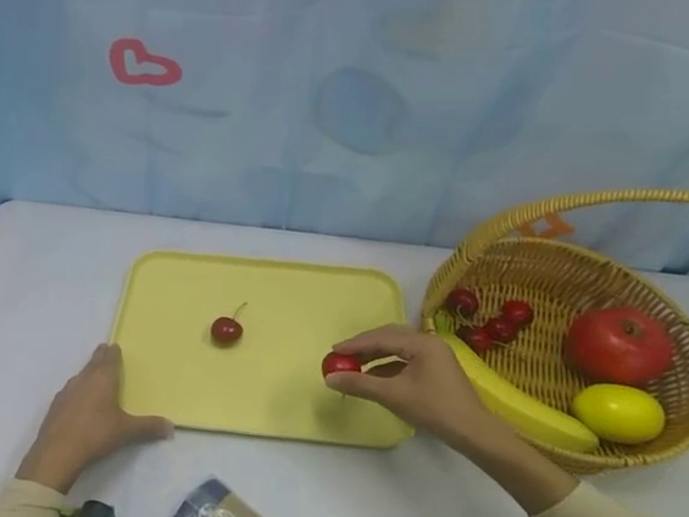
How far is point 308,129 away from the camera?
1.994 ft

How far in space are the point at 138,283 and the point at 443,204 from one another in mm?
362

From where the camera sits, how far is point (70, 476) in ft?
1.45

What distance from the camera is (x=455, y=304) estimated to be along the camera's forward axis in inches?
26.91

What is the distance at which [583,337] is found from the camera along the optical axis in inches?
25.73

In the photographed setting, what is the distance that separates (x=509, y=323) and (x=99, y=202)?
0.50 meters

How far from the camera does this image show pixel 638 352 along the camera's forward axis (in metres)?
0.65

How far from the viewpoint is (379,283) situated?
0.72m

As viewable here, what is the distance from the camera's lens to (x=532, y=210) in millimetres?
481

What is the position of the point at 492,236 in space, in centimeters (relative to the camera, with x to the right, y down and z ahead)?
(11.2, -2.0, 50.0)

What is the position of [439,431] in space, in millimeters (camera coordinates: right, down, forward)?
(65, 138, 471)

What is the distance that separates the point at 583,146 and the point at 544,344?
23.3 cm

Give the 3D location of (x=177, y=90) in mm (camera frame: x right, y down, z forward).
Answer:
(-163, -185, 563)

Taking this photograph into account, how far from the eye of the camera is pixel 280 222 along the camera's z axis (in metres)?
0.74

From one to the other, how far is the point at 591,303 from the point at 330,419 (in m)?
0.33

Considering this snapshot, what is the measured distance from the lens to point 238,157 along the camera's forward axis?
0.64m
